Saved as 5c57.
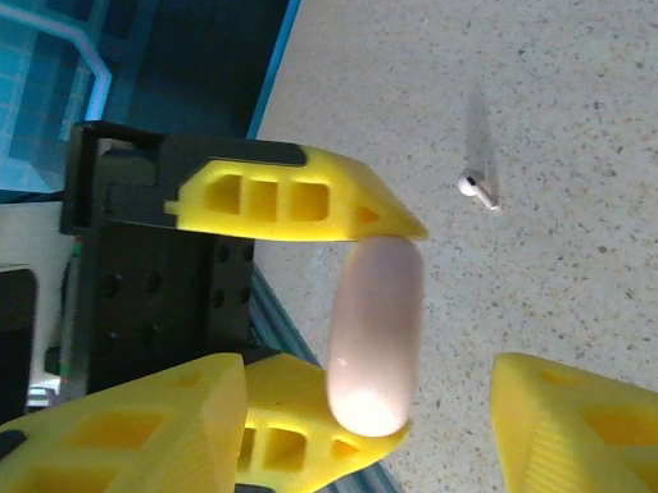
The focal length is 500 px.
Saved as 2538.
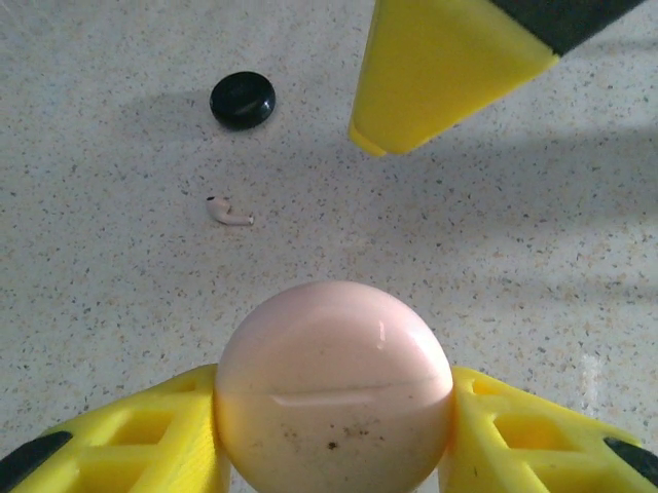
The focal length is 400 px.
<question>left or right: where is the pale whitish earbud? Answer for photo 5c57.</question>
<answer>right</answer>
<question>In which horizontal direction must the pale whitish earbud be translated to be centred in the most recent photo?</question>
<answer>right</answer>
